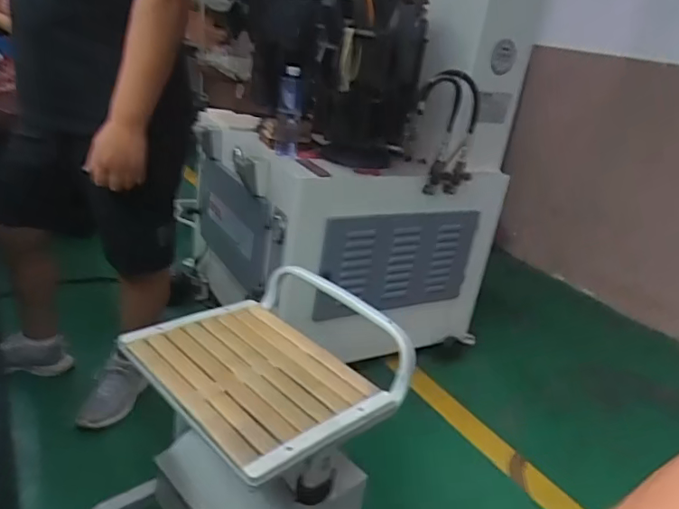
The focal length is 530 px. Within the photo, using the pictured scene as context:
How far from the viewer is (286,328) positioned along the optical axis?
1008 millimetres

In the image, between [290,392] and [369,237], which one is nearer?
[290,392]

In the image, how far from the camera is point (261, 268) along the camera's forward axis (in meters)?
1.507

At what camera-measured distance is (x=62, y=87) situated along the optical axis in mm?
1042

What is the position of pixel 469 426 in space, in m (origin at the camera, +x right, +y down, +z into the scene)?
(0.385, 0.510, 1.585)

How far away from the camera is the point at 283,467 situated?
0.695 meters

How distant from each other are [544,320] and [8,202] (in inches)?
71.24

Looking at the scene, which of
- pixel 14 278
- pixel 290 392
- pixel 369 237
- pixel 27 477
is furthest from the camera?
pixel 14 278

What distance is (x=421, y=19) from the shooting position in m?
1.551

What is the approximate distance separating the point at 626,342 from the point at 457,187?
99.9 centimetres

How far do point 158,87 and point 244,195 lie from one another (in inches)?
26.32

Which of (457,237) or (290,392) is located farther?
(457,237)

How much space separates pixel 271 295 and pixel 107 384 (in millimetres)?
589

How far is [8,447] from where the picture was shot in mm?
1212

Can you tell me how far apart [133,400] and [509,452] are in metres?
1.041

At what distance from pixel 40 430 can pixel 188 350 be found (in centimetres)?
69.5

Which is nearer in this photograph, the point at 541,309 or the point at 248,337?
the point at 248,337

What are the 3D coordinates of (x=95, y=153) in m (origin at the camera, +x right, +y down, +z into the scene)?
(-0.471, -0.194, 1.033)

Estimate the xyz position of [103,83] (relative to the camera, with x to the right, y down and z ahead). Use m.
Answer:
(-0.446, -0.324, 1.013)

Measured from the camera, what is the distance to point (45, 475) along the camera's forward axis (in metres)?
1.220

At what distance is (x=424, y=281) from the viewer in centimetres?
166.0

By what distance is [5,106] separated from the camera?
2.281 metres

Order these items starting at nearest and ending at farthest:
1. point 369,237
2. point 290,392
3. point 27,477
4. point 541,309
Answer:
1. point 290,392
2. point 27,477
3. point 369,237
4. point 541,309
